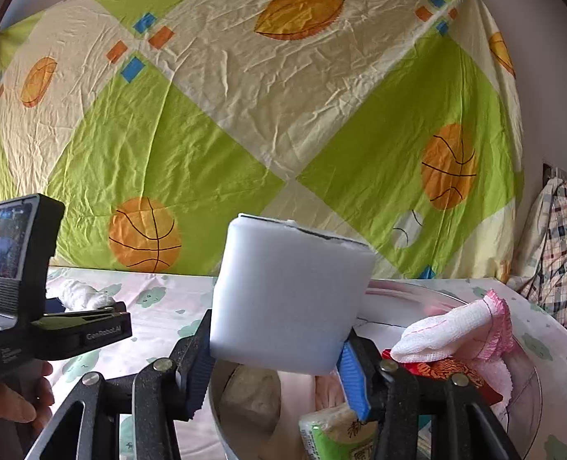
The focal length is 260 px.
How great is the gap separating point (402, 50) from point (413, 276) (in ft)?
1.37

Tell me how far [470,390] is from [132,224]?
0.46 metres

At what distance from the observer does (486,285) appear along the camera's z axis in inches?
15.34

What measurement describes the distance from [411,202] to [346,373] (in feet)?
1.28

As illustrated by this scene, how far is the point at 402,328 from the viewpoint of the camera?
0.28m

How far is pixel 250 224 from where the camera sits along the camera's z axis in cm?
8.4

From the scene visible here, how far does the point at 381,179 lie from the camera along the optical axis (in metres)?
0.40

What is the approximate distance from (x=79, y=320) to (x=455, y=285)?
0.55 metres

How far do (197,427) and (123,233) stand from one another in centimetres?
35.3

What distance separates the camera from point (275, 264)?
85mm

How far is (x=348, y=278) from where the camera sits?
3.33 inches

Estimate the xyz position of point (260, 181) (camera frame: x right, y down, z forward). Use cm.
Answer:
(-3.4, -7.4, 37.6)

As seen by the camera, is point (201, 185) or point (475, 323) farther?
point (201, 185)

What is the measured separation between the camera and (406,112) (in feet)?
1.19

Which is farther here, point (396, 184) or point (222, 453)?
point (396, 184)

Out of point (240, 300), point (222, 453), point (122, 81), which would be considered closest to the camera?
point (240, 300)

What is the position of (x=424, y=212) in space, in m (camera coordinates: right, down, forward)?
(0.251, -0.035, 0.404)

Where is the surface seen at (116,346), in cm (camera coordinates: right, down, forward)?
(-19.9, 13.5, 23.1)

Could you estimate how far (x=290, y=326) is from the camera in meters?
0.09

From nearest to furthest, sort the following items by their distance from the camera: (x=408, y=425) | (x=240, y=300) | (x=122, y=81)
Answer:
(x=408, y=425) < (x=240, y=300) < (x=122, y=81)

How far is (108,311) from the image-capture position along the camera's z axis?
6.34 inches

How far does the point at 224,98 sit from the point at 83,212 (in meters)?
0.33

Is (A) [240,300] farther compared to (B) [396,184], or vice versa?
(B) [396,184]
